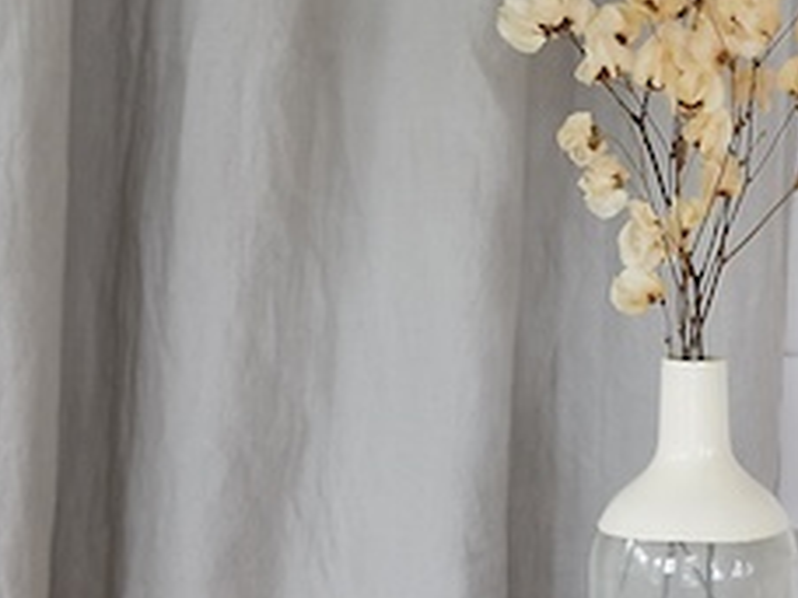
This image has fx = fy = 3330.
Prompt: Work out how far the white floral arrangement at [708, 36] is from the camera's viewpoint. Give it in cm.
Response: 174.5

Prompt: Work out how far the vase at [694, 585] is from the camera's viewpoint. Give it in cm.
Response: 173.9

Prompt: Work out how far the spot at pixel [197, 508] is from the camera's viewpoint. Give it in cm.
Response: 188.6

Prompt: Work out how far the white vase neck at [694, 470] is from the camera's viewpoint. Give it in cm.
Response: 175.4

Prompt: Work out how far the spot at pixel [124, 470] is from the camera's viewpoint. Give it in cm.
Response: 192.5

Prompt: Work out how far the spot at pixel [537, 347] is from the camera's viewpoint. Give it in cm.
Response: 197.6

